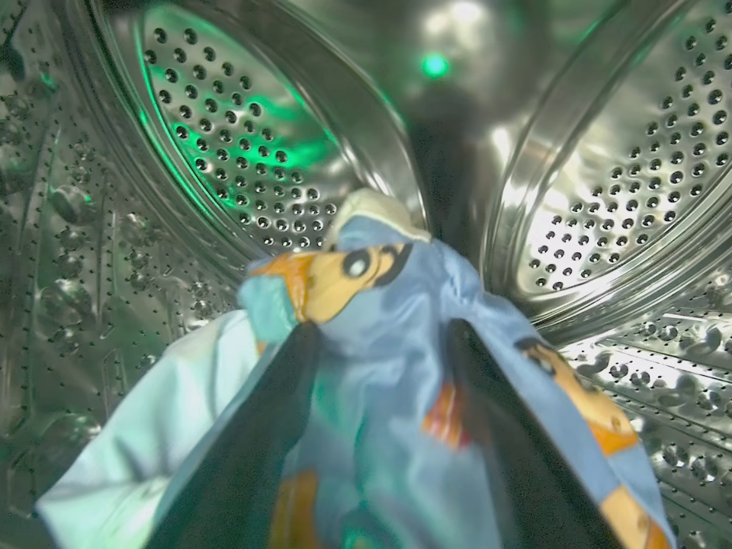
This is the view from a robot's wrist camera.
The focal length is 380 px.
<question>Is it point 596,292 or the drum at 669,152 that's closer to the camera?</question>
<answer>Looks like the drum at 669,152.</answer>
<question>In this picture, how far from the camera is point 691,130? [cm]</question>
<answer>25.1 cm from the camera.</answer>
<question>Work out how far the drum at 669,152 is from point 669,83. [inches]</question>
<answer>About 2.0 in apart.</answer>
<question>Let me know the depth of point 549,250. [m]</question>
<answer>The depth is 0.314 m.</answer>
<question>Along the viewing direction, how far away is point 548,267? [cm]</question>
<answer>It's about 32.5 cm away.</answer>
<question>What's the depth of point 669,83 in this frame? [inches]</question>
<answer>Maybe 9.5 in.</answer>
